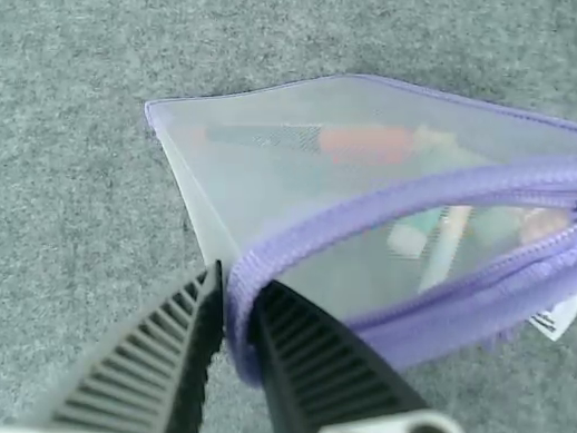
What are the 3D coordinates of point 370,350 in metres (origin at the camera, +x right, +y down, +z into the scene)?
(0.015, 0.025, 0.095)

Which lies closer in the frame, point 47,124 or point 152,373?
point 152,373

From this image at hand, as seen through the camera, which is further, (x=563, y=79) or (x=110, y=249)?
(x=563, y=79)

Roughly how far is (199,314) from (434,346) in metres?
0.065

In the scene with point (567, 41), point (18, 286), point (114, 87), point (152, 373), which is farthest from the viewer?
point (567, 41)

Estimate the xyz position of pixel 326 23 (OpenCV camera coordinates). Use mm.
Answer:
(24, -121, 315)

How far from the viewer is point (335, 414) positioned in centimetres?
8.1

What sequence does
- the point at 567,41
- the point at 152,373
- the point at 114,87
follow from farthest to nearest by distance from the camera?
the point at 567,41, the point at 114,87, the point at 152,373

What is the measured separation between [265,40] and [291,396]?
265 millimetres

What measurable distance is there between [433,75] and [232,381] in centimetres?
21.8

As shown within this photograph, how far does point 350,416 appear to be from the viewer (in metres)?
0.080

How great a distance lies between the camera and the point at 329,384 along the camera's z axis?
8.8 centimetres

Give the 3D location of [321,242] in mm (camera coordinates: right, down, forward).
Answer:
(7, 6, 112)

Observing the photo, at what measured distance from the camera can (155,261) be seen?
0.931 ft

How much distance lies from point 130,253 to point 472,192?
21.3 cm

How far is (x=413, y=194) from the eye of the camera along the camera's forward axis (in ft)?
0.381

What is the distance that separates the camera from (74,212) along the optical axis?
28.5 cm

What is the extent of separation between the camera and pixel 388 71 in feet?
1.027

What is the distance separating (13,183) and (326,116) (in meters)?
0.185

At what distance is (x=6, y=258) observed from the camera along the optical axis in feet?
0.911

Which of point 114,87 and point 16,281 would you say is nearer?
point 16,281

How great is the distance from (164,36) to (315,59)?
0.095m

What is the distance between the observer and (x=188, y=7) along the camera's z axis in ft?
1.018
